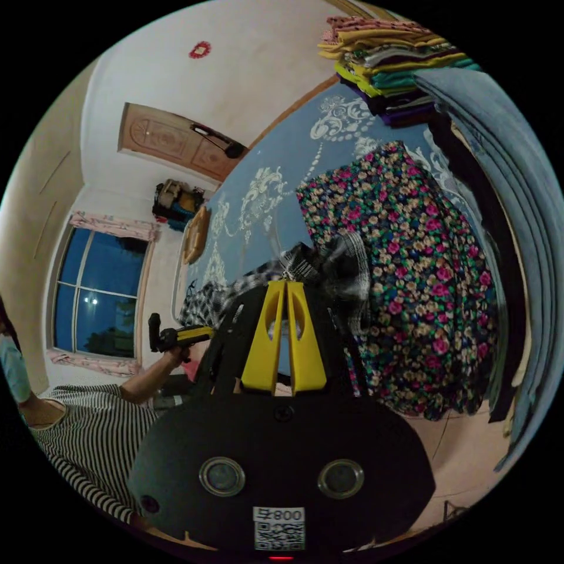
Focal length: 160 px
Prompt: Which of these two is further from the camera: the spot at (300, 353), the spot at (409, 338)?
Response: the spot at (409, 338)

Prompt: the spot at (349, 192) vs the spot at (409, 224), which is further away
Response: the spot at (349, 192)

Prompt: How far off is the floral garment at (405, 282) from the spot at (349, 192)?
Response: 21.1 centimeters

Prompt: Please tell me whether the spot at (343, 282) or the floral garment at (405, 282) is farther from the camera.
Response: the spot at (343, 282)

Prompt: How much distance separates the camera from the spot at (369, 369)?
Response: 23.9 centimeters

